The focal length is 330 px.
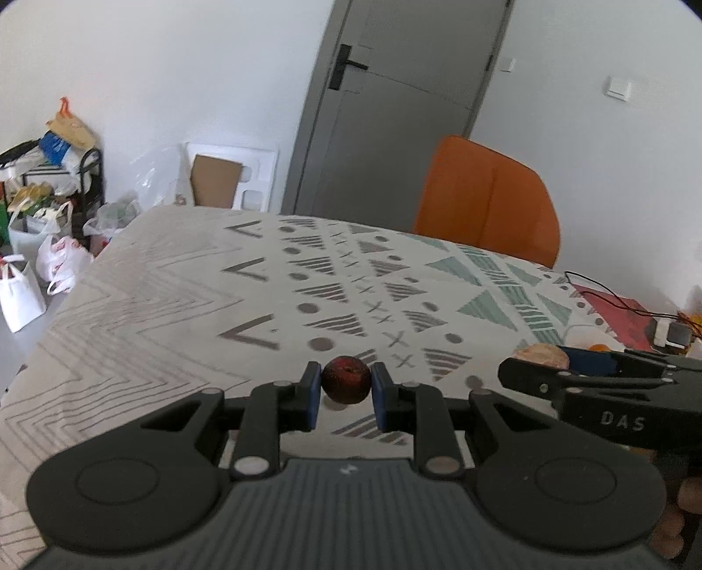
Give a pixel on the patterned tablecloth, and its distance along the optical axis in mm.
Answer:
(167, 281), 252 mm

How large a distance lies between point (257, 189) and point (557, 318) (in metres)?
1.44

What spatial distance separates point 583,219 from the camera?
0.91 m

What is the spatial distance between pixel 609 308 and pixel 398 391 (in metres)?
0.69

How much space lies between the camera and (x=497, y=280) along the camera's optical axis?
42.2 centimetres

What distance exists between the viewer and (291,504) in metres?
0.05

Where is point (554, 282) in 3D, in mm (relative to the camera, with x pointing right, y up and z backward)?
(367, 20, -502)

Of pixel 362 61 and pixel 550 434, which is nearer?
pixel 550 434

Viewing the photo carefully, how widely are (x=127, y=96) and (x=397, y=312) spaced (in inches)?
64.54

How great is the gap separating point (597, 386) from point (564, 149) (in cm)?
125.3

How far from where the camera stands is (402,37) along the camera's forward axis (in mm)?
1179

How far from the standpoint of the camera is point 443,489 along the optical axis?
2.03 inches

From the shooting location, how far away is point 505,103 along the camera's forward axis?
1.27m

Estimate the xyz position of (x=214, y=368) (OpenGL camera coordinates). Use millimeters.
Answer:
(-88, -49, -197)

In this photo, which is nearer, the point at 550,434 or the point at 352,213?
the point at 550,434

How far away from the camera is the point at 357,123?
4.658ft

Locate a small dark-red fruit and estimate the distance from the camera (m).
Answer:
(345, 379), 0.134 m

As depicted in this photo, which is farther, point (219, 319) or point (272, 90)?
point (272, 90)

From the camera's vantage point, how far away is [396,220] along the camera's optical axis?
1.76m
